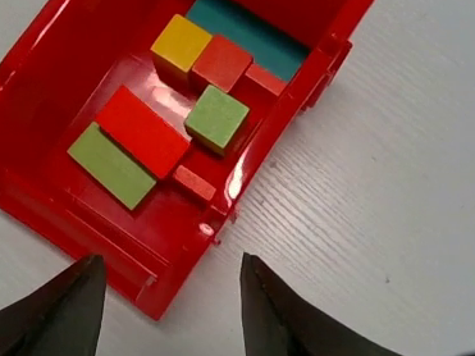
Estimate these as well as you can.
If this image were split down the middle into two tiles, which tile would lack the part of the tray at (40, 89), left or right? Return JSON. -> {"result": "right"}
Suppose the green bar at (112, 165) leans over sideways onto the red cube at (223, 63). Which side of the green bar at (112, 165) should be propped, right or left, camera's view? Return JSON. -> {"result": "right"}
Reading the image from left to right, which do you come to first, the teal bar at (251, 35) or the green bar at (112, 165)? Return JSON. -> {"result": "the green bar"}
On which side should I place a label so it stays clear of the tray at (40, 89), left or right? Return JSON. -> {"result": "right"}
